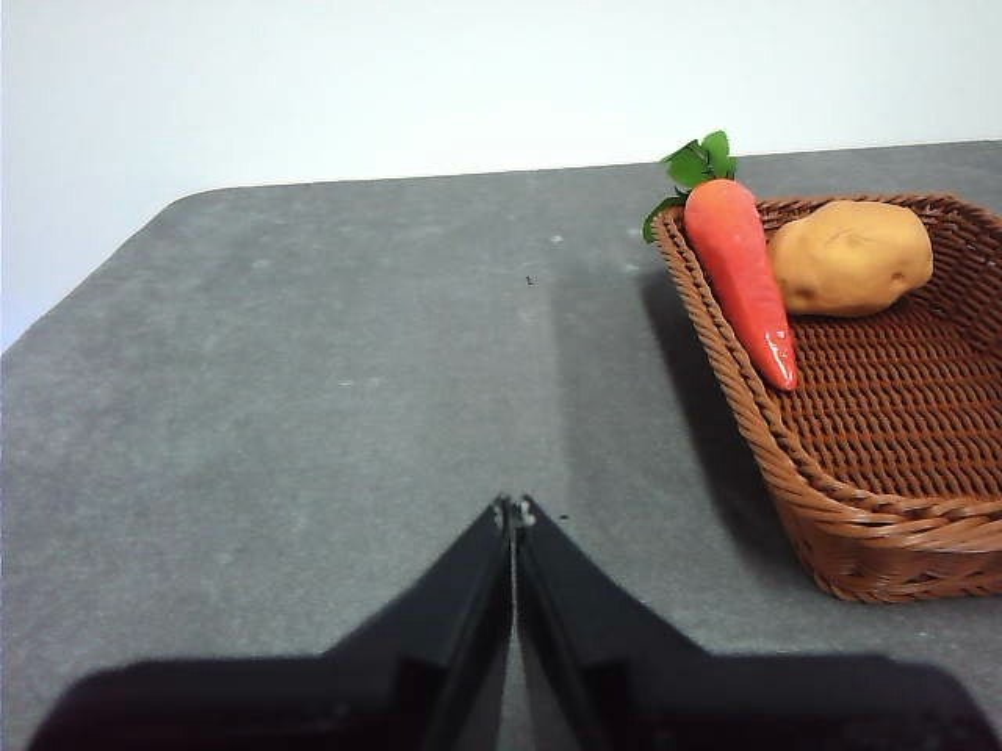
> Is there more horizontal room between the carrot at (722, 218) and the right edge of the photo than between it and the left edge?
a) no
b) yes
a
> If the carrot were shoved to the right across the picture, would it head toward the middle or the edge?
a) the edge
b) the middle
a
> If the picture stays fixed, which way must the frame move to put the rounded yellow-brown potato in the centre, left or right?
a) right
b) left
a
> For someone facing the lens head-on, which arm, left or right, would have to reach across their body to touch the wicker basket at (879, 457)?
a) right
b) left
a
